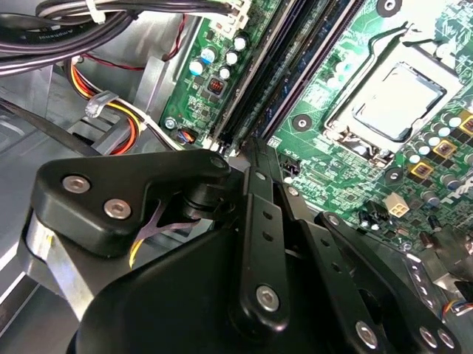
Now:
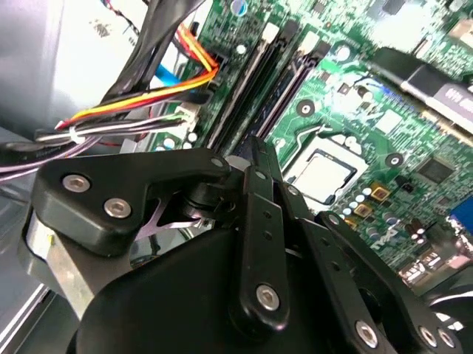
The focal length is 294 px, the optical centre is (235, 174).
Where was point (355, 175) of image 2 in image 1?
[442, 101]
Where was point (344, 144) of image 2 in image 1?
[434, 54]
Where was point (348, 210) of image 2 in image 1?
[426, 149]
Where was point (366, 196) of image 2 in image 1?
[452, 129]
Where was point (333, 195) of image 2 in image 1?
[409, 129]
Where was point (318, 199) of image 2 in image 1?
[389, 134]
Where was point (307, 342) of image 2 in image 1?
on the gripper
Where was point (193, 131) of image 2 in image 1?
[241, 35]
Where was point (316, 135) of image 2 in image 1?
[399, 42]
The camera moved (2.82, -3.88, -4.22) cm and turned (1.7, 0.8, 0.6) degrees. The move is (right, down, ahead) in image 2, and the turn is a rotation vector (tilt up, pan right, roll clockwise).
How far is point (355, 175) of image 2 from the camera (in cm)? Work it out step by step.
In image 1: (442, 101)
Lens distortion: small
Without the rotation = (442, 101) rotated by (-1.7, -0.8, -0.6) degrees = (434, 109)
Disparity in x = 434 − 355 = 79 px
Pixels from centre = 434 − 235 = 199 px
Depth = (focal length × move right − pixels from centre × move ahead) / disparity = (294 × 2.82 − 199 × (-4.22)) / 79 = (829.08 − (-839.78)) / 79 = 1668.86 / 79 = 21.1 cm
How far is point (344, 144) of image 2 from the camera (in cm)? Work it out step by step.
In image 1: (434, 54)
Lens distortion: small
Without the rotation = (434, 54) rotated by (-1.7, -0.8, -0.6) degrees = (425, 63)
Disparity in x = 425 − 344 = 81 px
Pixels from centre = 425 − 235 = 190 px
Depth = (focal length × move right − pixels from centre × move ahead) / disparity = (294 × 2.82 − 190 × (-4.22)) / 81 = (829.08 − (-801.8)) / 81 = 1630.88 / 81 = 20.1 cm
